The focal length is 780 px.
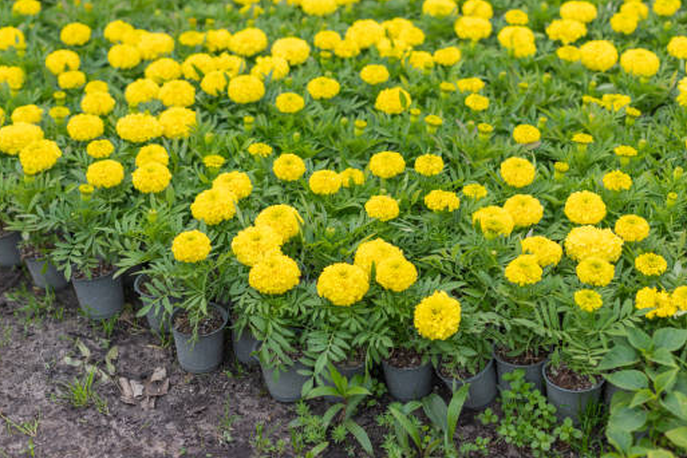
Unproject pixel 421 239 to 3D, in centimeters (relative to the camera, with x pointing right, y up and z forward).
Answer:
(35, -5, 355)

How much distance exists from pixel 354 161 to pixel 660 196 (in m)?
1.48

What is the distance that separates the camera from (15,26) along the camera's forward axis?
5292 mm

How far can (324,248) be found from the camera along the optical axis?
3384 millimetres

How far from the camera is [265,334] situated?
3.25 metres

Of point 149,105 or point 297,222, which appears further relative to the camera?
point 149,105

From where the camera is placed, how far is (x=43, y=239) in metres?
3.93

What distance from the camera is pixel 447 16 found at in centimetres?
515

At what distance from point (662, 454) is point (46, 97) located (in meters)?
3.78

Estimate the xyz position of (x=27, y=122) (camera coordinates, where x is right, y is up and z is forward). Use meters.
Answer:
(-1.69, 0.57, 4.16)

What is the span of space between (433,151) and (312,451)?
5.42ft

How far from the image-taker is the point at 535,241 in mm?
3204

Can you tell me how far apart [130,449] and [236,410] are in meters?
0.48

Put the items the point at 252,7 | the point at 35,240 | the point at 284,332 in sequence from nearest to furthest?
the point at 284,332, the point at 35,240, the point at 252,7

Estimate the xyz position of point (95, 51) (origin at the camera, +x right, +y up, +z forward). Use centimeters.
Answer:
(-159, 114, 500)

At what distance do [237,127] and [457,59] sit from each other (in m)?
1.39

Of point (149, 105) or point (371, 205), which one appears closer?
point (371, 205)

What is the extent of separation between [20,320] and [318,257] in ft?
5.58

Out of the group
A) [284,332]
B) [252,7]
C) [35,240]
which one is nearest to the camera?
[284,332]

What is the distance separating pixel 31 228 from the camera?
3710 mm

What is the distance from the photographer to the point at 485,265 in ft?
10.8

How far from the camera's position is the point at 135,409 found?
3550 millimetres

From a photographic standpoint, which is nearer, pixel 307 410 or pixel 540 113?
pixel 307 410
